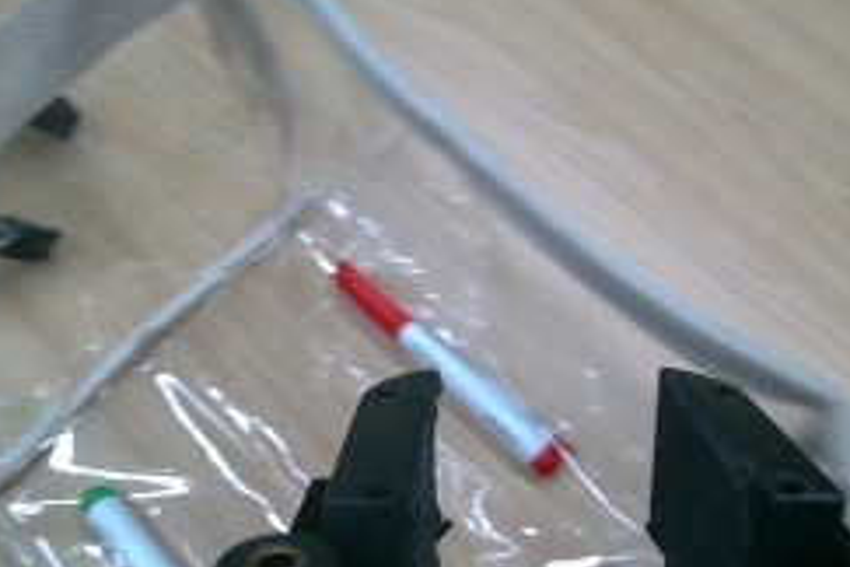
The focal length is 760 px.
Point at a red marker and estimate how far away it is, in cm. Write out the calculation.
Location: (529, 442)
Edges: (343, 263), (558, 468)
Size in pixels = √((558 − 343)² + (468 − 263)²) = 297 px
Real size ≈ 13.6 cm
Distance from the camera = focal length × real size ÷ size in pixels = 760 × 13.6 ÷ 297 = 34.8 cm
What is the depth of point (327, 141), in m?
0.390
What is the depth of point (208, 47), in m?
0.413
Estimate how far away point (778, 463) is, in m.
0.076
